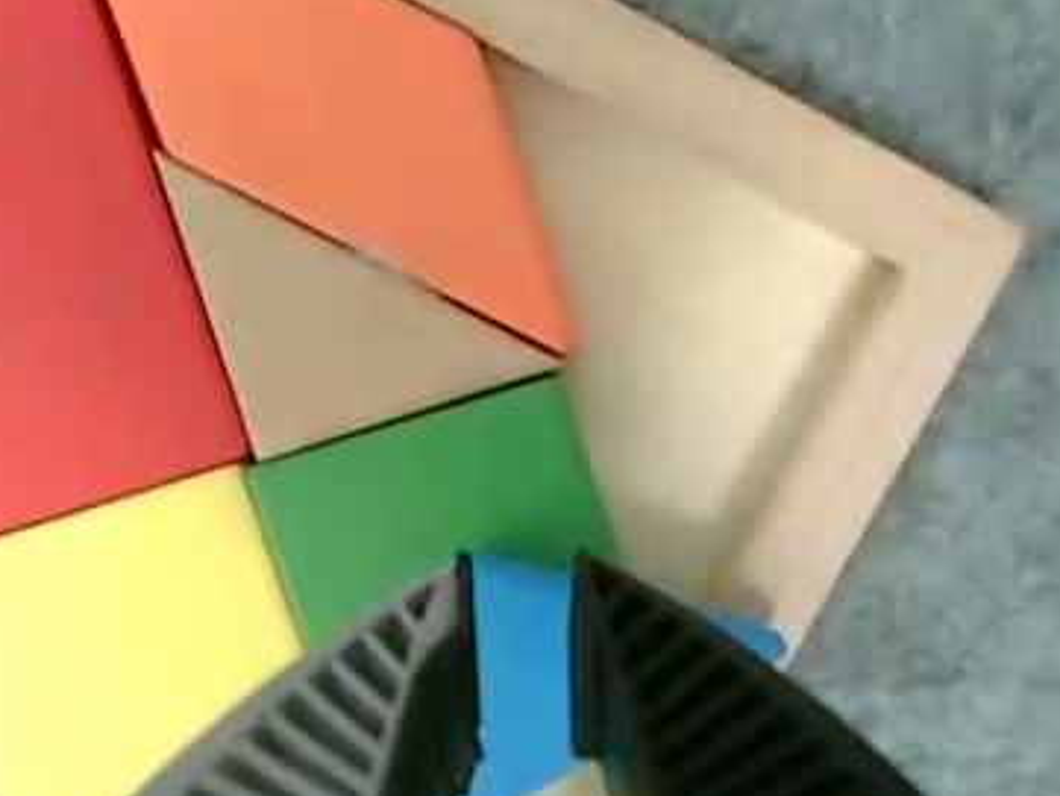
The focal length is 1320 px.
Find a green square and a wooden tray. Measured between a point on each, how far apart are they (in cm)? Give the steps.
Green square: at (447, 497), depth ≈ 14.1 cm
Wooden tray: at (958, 265), depth ≈ 13.6 cm
Difference in the image plane ≈ 5.8 cm
Depth difference = 14.1 - 13.6 = 0.5 cm
Total distance = √(difference in the image plane² + depth difference²) = √(5.8² + 0.5²) = 5.8 cm
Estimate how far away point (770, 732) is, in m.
0.101
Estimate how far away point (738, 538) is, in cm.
14.5
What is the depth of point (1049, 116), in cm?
14.1
